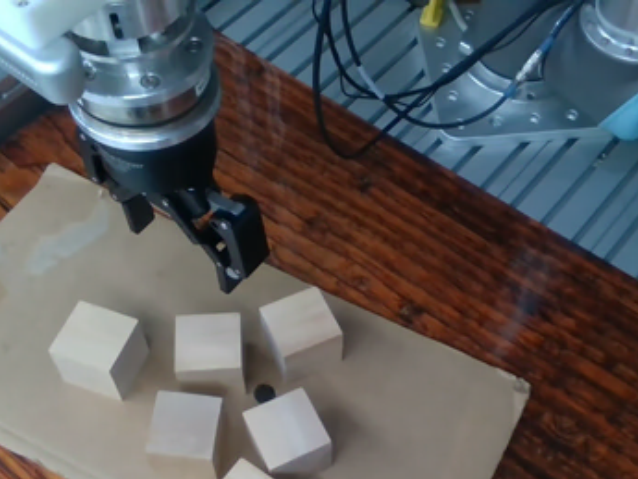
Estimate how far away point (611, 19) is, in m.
0.812
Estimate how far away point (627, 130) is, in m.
0.885
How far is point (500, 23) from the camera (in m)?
0.939
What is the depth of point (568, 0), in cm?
89.1
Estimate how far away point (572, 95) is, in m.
0.916
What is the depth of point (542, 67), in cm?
92.7
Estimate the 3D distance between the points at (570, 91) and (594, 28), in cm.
8.6
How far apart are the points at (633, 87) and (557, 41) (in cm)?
9.9
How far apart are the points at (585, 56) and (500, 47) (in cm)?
12.6
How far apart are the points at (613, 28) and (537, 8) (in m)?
0.113
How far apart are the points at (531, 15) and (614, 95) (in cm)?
12.8
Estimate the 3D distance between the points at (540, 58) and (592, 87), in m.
0.072
